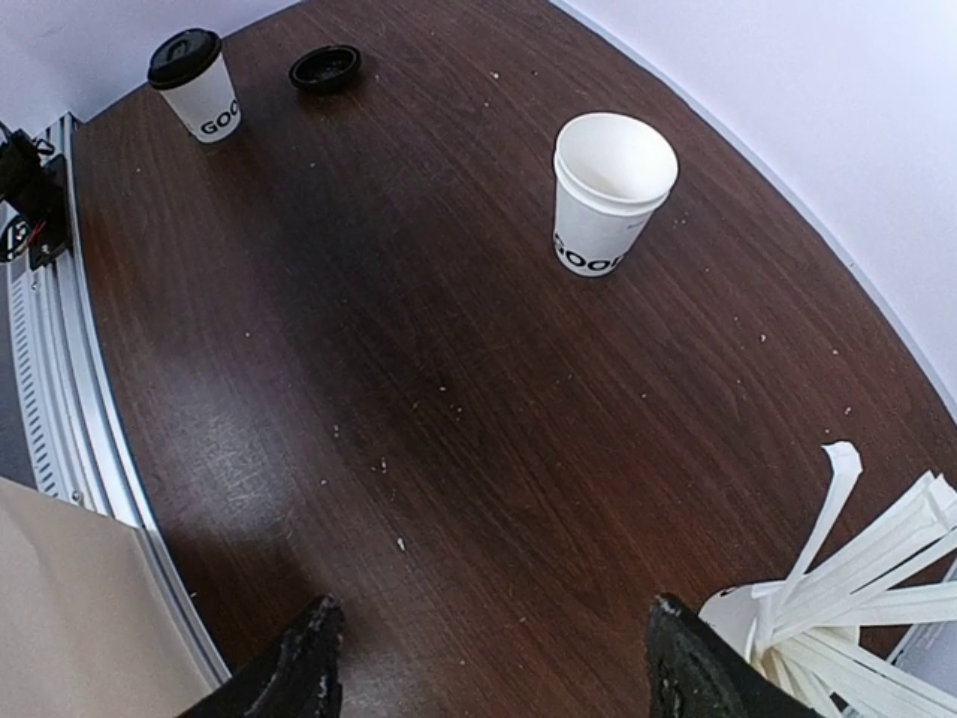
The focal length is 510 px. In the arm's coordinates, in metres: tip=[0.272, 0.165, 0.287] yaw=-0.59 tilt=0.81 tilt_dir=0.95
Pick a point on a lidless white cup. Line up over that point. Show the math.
Lidless white cup: pixel (616, 165)
Going straight down, the gripper lands at: (484, 577)
Offset right in the image ≈ 0.103 m
Offset up in the image ≈ 0.283 m
Image right, in the arm's axes = (cos(yaw), sin(yaw)) = (cos(-0.59), sin(-0.59)) = (0.831, -0.556)
Image up, in the arm's axes = (-sin(yaw), cos(yaw)) = (0.556, 0.831)
Move = offset right × image right + offset up × image up = 0.103 × (0.831, -0.556) + 0.283 × (0.556, 0.831) = (0.243, 0.178) m
New position = tip + move = (0.272, 0.165) + (0.243, 0.178) = (0.515, 0.343) m
Length of the move = √(0.243² + 0.178²) = 0.301 m
Lined up before the move (within 0.02 m)? 0.301 ≥ 0.02, so no
